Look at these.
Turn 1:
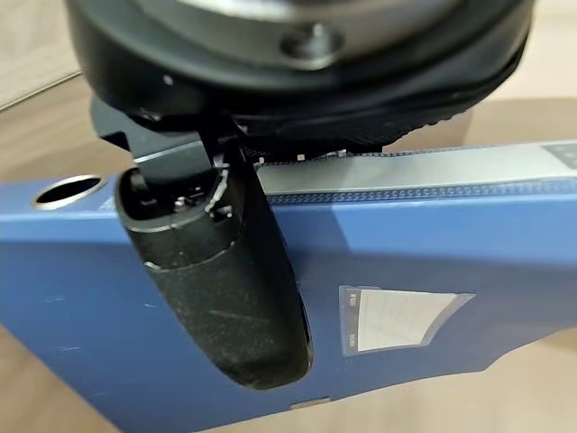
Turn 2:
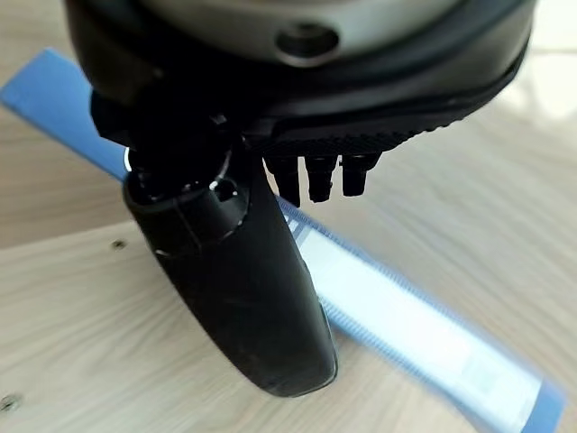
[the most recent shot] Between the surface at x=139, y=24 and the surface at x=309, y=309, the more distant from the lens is the surface at x=309, y=309.
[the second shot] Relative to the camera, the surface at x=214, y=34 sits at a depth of 4.2cm.
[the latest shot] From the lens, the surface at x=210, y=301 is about 6.5cm away.
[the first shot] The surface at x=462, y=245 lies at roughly 9.2cm from the camera.
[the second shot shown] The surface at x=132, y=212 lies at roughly 5.5cm from the camera.
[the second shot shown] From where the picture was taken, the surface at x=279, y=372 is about 8.1cm away.
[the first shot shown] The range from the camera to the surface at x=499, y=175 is 8.4cm.
